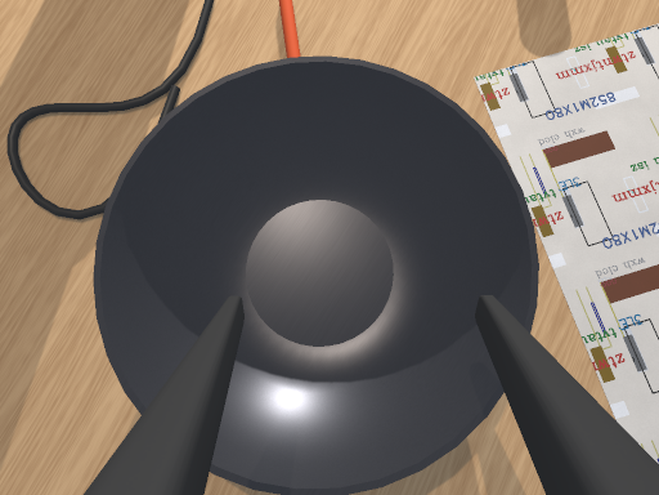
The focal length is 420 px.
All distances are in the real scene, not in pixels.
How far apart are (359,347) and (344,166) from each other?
9.8 centimetres

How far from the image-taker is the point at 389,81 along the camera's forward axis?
0.649ft

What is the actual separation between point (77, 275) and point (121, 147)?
79 millimetres

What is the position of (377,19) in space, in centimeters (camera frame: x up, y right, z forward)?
(14.3, 3.0, 26.3)

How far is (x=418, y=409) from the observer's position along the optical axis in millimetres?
185

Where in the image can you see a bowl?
[321,268]

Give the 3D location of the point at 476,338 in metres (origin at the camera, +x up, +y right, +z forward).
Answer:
(-0.041, 0.067, 0.189)

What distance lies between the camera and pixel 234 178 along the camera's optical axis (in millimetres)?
226

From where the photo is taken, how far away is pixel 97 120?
255 mm

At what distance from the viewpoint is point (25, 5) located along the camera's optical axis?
0.896ft

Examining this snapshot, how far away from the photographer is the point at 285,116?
0.218 metres

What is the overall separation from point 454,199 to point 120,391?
0.202m

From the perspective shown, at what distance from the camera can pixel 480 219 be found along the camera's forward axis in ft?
0.656

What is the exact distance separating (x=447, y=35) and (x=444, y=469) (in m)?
0.249

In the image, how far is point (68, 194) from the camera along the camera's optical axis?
0.246 metres

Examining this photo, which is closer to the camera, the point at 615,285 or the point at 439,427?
the point at 439,427

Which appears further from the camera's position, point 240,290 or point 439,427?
point 240,290

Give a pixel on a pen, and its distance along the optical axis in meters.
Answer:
(290,29), 0.254 meters

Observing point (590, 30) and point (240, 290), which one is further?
point (590, 30)
